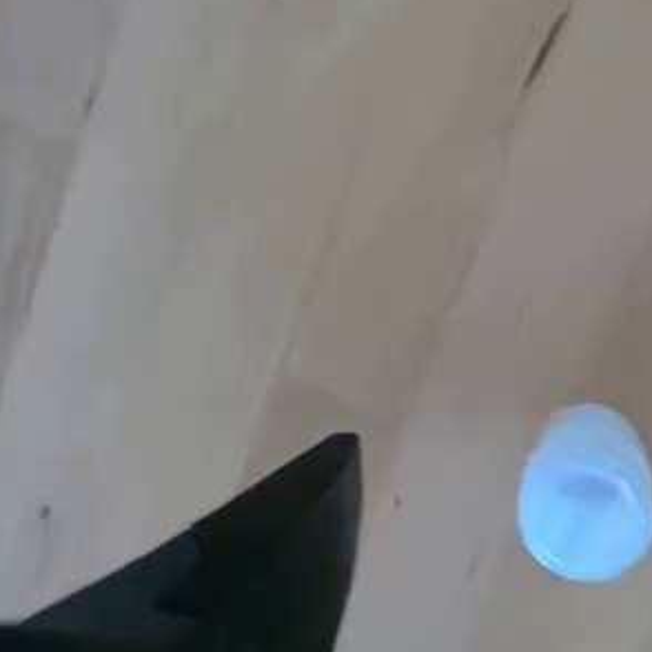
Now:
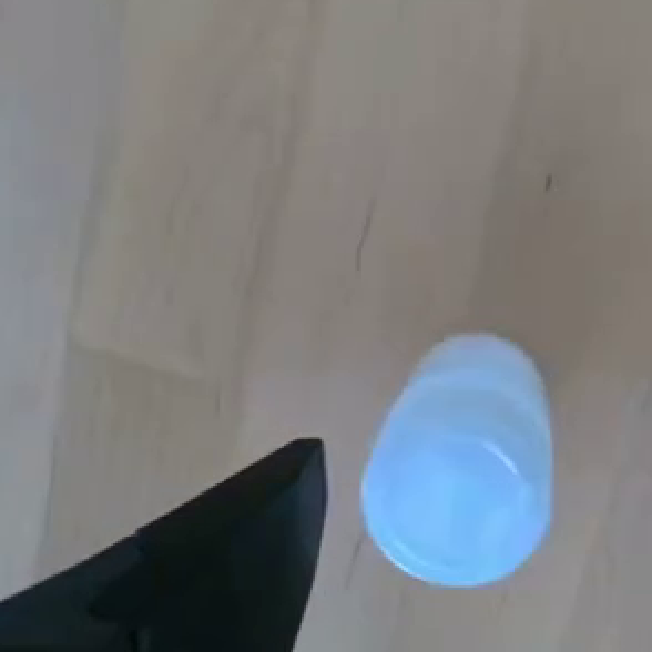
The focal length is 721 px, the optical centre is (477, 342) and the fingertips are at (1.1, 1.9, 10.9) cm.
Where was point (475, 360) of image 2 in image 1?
[594, 422]
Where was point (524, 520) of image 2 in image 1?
[632, 537]
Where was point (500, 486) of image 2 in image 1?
[616, 510]
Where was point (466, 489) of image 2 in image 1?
[592, 510]
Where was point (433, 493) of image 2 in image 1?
[571, 509]
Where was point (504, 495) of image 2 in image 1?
[619, 517]
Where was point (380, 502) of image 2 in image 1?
[532, 511]
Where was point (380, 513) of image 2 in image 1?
[534, 524]
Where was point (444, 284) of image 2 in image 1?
[572, 363]
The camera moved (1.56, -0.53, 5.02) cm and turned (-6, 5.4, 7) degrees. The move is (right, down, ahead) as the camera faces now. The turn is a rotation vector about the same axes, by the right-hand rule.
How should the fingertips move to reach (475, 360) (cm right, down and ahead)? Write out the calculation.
In image 1: (594, 422)
Lens distortion: small
With the camera's turn undone = (594, 422) rotated by (6, -5.4, -7) degrees = (529, 335)
Disparity in x = 529 - 475 = 54 px
Pixels from centre = 529 - 477 = 52 px
Depth = (focal length * move right - pixels from centre * move ahead) / disparity = (721 * 1.56 - 52 * 5.02) / 54 = (1124.76 - 261.04) / 54 = 863.72 / 54 = 16.0 cm
Right of the camera = (x - centre x) * depth / focal length = (475 - 477) * 16.0 / 721 = 0.0 cm
Down from the camera = (y - centre y) * depth / focal length = (360 - 342) * 16.0 / 721 = 0.4 cm
From the fingertips = (right, down, depth) - fingertips = (0.0, 0.4, 16.0) - (1.1, 1.9, 10.9) = (-1.1, -1.5, 5.1) cm
Is that point where the fingertips would close? no
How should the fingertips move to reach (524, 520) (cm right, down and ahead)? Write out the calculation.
In image 1: (632, 537)
Lens distortion: small
With the camera's turn undone = (632, 537) rotated by (6, -5.4, -7) degrees = (577, 440)
Disparity in y = 440 - 520 = -80 px
Pixels from centre = 440 - 342 = 98 px
Depth = (focal length * move down - pixels from centre * move ahead) / disparity = (721 * (-0.53) - 98 * 5.02) / (-80) = (-382.13 - 491.96) / (-80) = -874.09 / (-80) = 10.9 cm
Right of the camera = (x - centre x) * depth / focal length = (524 - 477) * 10.9 / 721 = 0.7 cm
Down from the camera = (y - centre y) * depth / focal length = (520 - 342) * 10.9 / 721 = 2.7 cm
From the fingertips = (right, down, depth) - fingertips = (0.7, 2.7, 10.9) - (1.1, 1.9, 10.9) = (-0.4, 0.8, 0.0) cm
Is that point where the fingertips would close? yes
